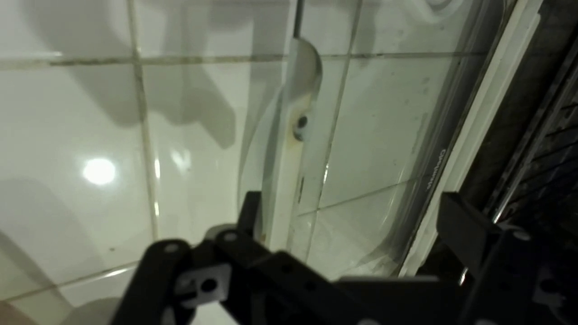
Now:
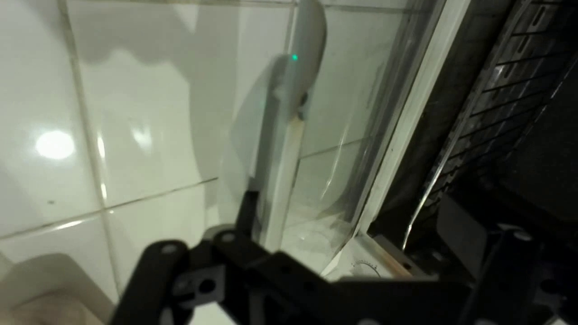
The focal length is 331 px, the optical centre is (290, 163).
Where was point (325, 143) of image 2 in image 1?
[371, 186]
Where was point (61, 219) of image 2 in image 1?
[119, 264]
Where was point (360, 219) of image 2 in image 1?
[405, 262]
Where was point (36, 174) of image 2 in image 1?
[101, 223]
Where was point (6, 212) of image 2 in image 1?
[72, 259]
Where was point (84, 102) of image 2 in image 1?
[149, 155]
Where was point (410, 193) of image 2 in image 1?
hidden
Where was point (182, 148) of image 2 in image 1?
[234, 194]
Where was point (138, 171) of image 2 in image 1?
[191, 218]
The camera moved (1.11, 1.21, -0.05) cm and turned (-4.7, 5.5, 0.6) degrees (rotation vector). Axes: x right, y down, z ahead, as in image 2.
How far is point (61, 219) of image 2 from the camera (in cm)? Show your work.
Match in image 1: (119, 264)
Lens distortion: small
With the camera's turn undone = (119, 264) rotated by (4.7, -5.5, -0.6) degrees = (82, 242)
Parallax in y = 242 - 219 = 23 px
Pixels from centre = 242 - 163 = 79 px
Depth = (focal length * move down - pixels from centre * move ahead) / parallax = (331 * 1.21 - 79 * (-0.05)) / 23 = (400.51 - (-3.95)) / 23 = 404.46 / 23 = 17.6 cm
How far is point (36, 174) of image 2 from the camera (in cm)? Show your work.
Match in image 1: (101, 223)
Lens distortion: small
With the camera's turn undone = (101, 223) rotated by (4.7, -5.5, -0.6) degrees = (60, 200)
Parallax in y = 200 - 174 = 26 px
Pixels from centre = 200 - 163 = 37 px
Depth = (focal length * move down - pixels from centre * move ahead) / parallax = (331 * 1.21 - 37 * (-0.05)) / 26 = (400.51 - (-1.85)) / 26 = 402.36 / 26 = 15.5 cm
